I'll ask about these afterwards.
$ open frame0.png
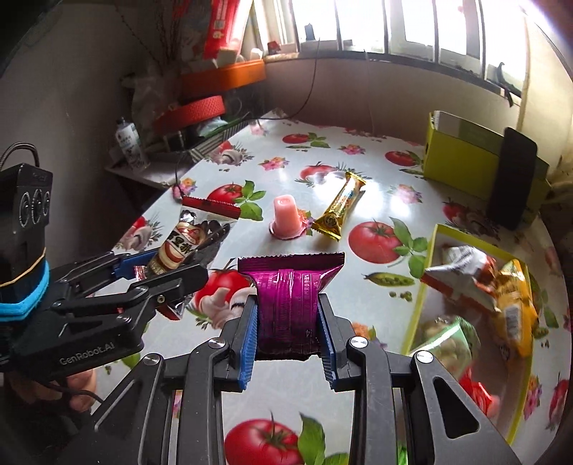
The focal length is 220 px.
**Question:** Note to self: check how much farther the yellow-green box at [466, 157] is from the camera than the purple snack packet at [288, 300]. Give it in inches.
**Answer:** about 5.9 inches

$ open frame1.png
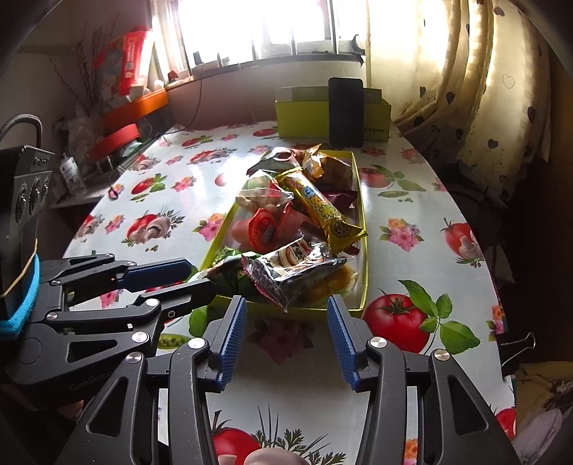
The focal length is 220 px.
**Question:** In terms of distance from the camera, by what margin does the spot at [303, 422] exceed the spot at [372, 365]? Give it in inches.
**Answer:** about 2.3 inches

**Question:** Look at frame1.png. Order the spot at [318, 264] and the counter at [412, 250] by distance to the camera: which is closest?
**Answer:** the spot at [318, 264]

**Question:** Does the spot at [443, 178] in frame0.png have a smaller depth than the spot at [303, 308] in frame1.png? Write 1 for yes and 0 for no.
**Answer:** 0

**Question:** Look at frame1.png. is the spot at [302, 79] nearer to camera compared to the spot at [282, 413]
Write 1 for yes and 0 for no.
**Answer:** 0

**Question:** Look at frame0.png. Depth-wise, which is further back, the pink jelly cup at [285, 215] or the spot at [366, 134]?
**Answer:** the spot at [366, 134]

